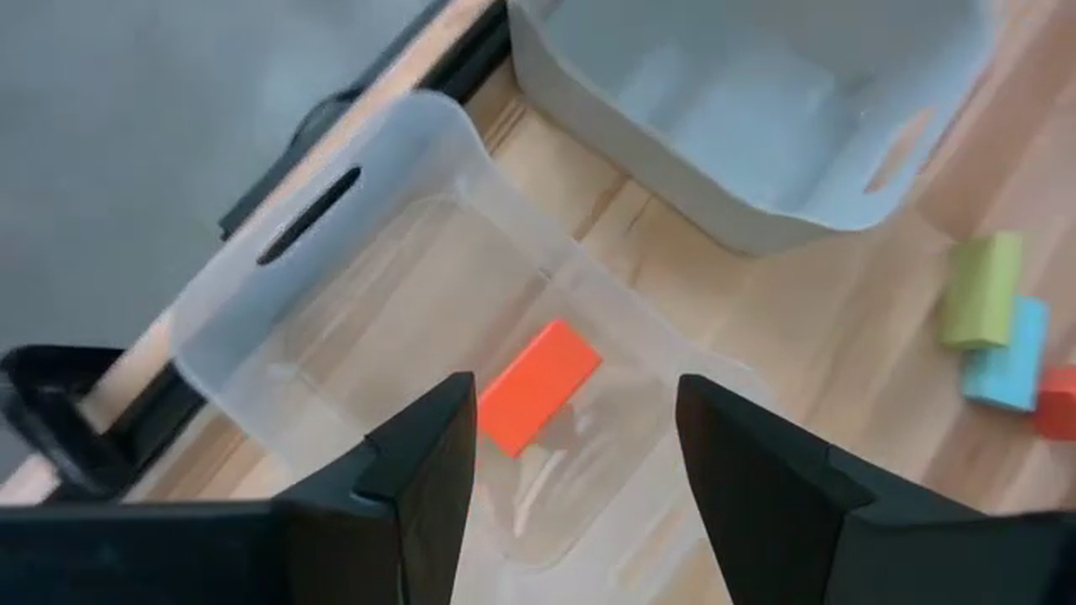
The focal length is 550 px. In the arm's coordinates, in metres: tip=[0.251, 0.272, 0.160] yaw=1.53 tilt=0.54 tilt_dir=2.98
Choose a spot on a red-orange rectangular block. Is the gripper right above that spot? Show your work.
Red-orange rectangular block: at (522, 400)
Where the gripper would land: (543, 406)
Error right in the picture ≈ -0.009 m
Error up in the picture ≈ 0.003 m
Picture right, in the arm's axes = (cos(yaw), sin(yaw)) = (cos(1.53), sin(1.53)) = (0.041, 0.999)
Picture up, in the arm's axes = (-sin(yaw), cos(yaw)) = (-0.999, 0.041)
Move = error right × picture right + error up × picture up = -0.009 × (0.041, 0.999) + 0.003 × (-0.999, 0.041) = (-0.003, -0.009) m
Goal = tip + move = (0.251, 0.272) + (-0.003, -0.009) = (0.248, 0.263) m
Length of the move = √((-0.003)² + (-0.009)²) = 0.009 m
Lined up (within 0.02 m)? 0.009 < 0.02, so yes
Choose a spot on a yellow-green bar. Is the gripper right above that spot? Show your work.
Yellow-green bar: at (984, 279)
Where the gripper would land: (543, 406)
Error right in the picture ≈ 0.236 m
Error up in the picture ≈ 0.065 m
Picture right, in the arm's axes = (cos(yaw), sin(yaw)) = (cos(1.53), sin(1.53)) = (0.041, 0.999)
Picture up, in the arm's axes = (-sin(yaw), cos(yaw)) = (-0.999, 0.041)
Move = error right × picture right + error up × picture up = 0.236 × (0.041, 0.999) + 0.065 × (-0.999, 0.041) = (-0.055, 0.238) m
Goal = tip + move = (0.251, 0.272) + (-0.055, 0.238) = (0.196, 0.510) m
Length of the move = √((-0.055)² + 0.238²) = 0.244 m
Lined up (within 0.02 m)? 0.244 ≥ 0.02, so no
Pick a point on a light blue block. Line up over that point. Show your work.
Light blue block: at (999, 368)
Where the gripper would land: (543, 406)
Error right in the picture ≈ 0.248 m
Error up in the picture ≈ 0.018 m
Picture right, in the arm's axes = (cos(yaw), sin(yaw)) = (cos(1.53), sin(1.53)) = (0.041, 0.999)
Picture up, in the arm's axes = (-sin(yaw), cos(yaw)) = (-0.999, 0.041)
Move = error right × picture right + error up × picture up = 0.248 × (0.041, 0.999) + 0.018 × (-0.999, 0.041) = (-0.008, 0.248) m
Goal = tip + move = (0.251, 0.272) + (-0.008, 0.248) = (0.243, 0.520) m
Length of the move = √((-0.008)² + 0.248²) = 0.248 m
Lined up already (within 0.02 m)? 0.248 ≥ 0.02, so no
